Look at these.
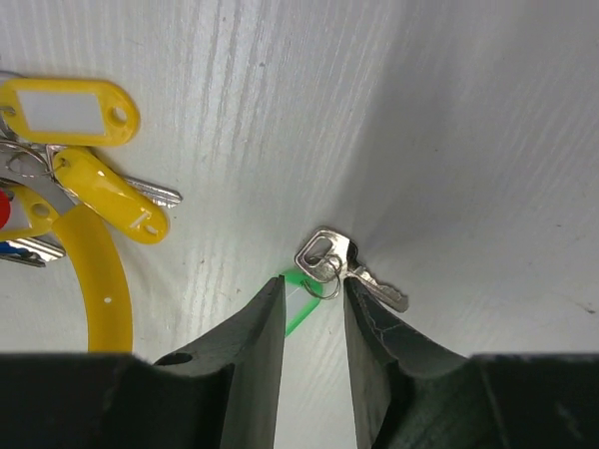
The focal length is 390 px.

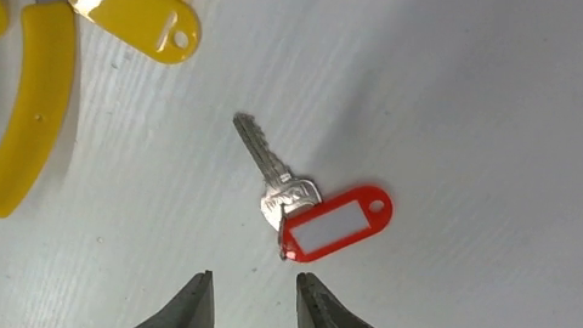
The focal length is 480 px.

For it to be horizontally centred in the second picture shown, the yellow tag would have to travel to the right.
